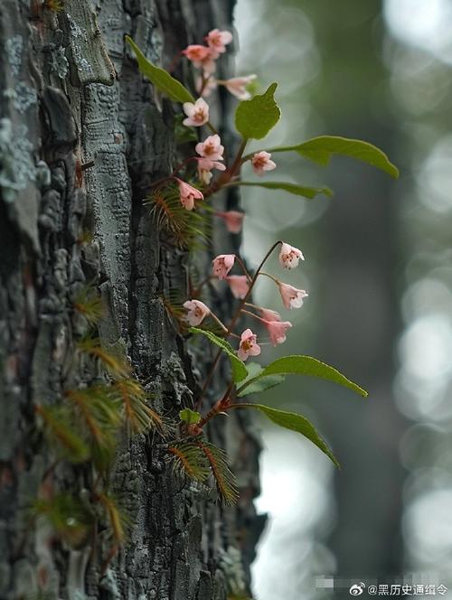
Does the small leaf located at (343,148) lie beyond 0.24 metres of the camera?
=> Yes.
I need to know if the spot at (175,312) is closer than 1 metre to the camera.
=> Yes.
How far does the camera sit from the spot at (46,337) in metres? Number only.
=> 0.388
Is the green leaf located at (306,370) in excess of 0.7 metres from the lens?
=> No.
Looking at this photo, what's the depth of the plant stem located at (234,321) in metres? Number only.
=> 0.452
